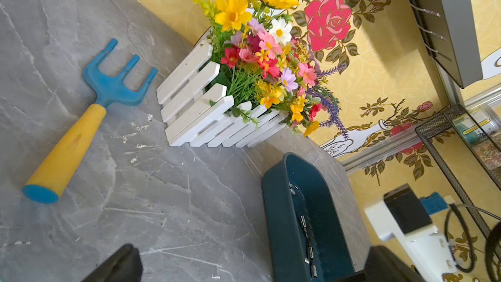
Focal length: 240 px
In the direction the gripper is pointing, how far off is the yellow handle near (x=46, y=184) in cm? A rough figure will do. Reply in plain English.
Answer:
9 cm.
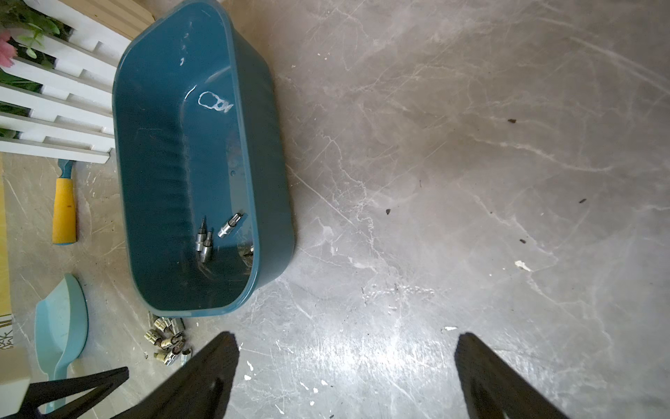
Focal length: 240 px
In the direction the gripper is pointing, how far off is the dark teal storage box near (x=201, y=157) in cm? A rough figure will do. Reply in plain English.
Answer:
22 cm.
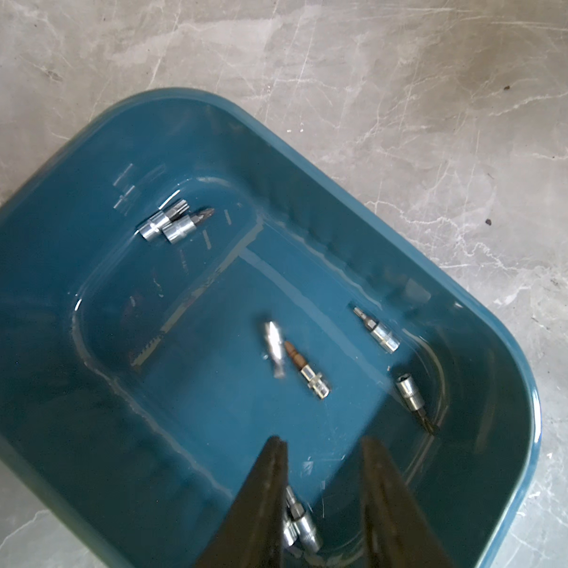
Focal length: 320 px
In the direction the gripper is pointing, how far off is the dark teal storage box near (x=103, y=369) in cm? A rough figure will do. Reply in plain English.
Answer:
8 cm.
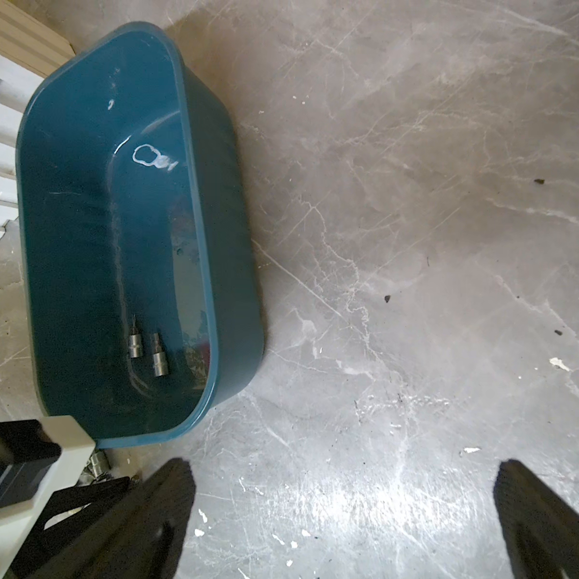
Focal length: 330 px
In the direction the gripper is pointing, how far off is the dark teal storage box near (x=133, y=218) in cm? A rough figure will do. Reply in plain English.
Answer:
22 cm.
